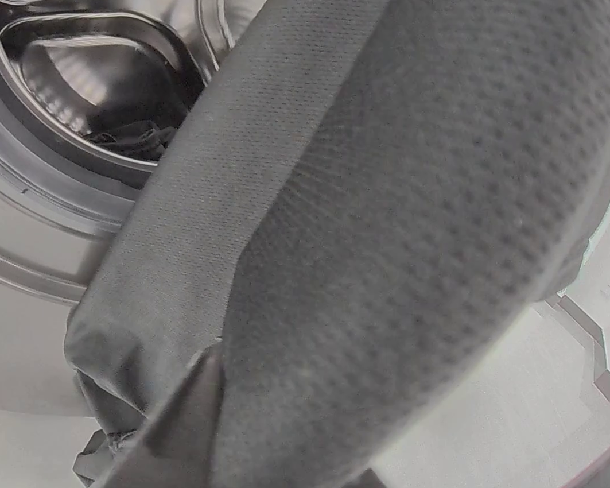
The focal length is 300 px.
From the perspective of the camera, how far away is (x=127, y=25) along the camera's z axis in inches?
10.55

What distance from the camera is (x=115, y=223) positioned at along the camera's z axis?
0.153m

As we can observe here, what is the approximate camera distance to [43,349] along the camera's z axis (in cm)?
18.2

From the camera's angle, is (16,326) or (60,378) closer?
(16,326)

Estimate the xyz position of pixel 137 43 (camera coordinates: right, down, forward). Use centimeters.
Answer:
(-21.3, -26.2, 29.1)

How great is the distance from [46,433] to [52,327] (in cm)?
20.0

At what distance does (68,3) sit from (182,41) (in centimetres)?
16.5

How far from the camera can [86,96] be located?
0.304m

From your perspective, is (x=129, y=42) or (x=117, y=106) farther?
(x=117, y=106)

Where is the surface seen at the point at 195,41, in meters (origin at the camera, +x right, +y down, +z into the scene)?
(-0.139, -0.274, 0.323)

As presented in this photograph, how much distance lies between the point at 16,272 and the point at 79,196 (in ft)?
0.245

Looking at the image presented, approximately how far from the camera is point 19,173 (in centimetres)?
10.6

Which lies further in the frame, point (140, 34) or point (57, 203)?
point (140, 34)

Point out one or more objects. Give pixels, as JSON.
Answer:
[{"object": "black garment", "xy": [431, 151]}]

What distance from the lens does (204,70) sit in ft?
1.180

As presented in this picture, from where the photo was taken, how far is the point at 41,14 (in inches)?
7.99

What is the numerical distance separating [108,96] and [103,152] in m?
0.229

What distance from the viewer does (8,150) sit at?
0.098m
